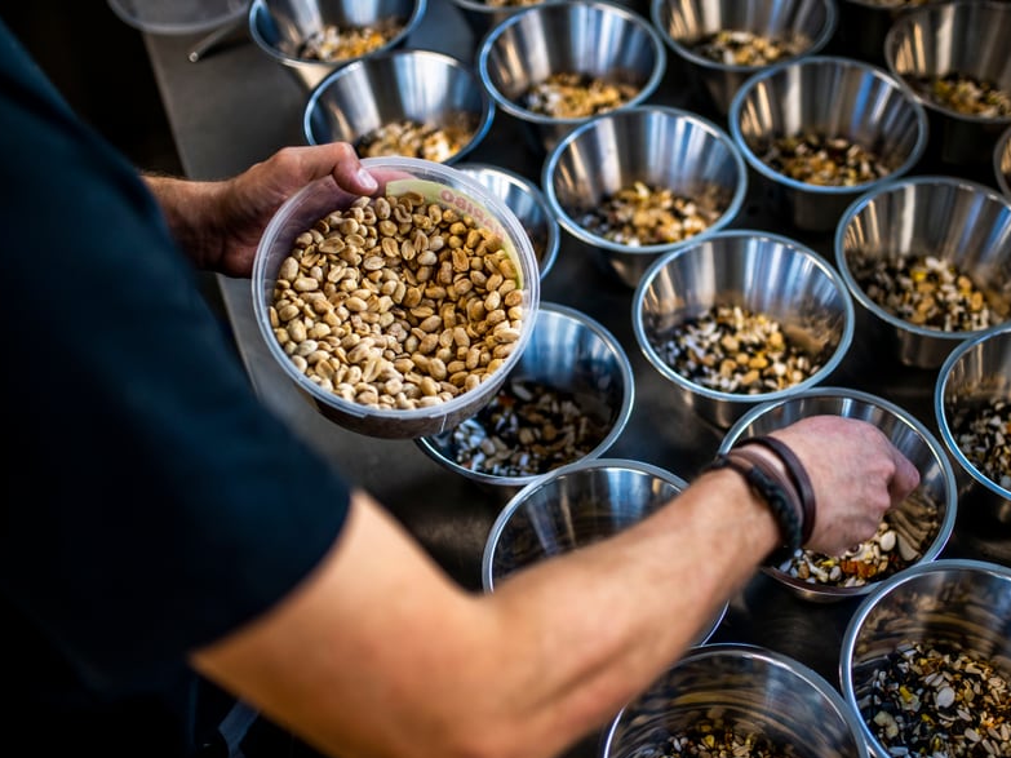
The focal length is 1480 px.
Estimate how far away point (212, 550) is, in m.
0.576
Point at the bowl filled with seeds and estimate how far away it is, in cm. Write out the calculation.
Pixel: (395, 298)
Edge pixels: (253, 306), (537, 291)
Apparent span = √((537 - 253)² + (306 - 291)²) = 284 px
Physical span ≈ 16.9 cm
Distance from the camera = focal length × physical span / apparent span = 1480 × 16.9 / 284 = 88.1 cm
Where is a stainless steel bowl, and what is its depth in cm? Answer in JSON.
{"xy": [992, 651], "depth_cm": 91.2}
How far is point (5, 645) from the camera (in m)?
0.687
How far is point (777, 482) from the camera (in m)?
0.752
